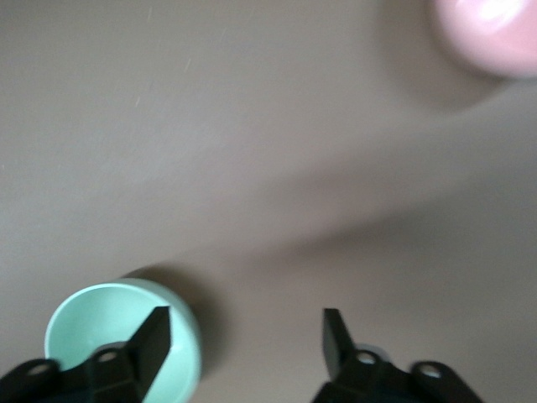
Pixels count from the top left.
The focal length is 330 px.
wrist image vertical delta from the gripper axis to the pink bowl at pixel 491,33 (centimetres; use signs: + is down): -18.0
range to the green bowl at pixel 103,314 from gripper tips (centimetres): 21.9
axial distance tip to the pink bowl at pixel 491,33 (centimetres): 10.5
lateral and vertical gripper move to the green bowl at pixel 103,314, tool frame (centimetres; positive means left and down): 15.1, 6.6
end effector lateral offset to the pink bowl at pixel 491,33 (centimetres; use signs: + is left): -18.3
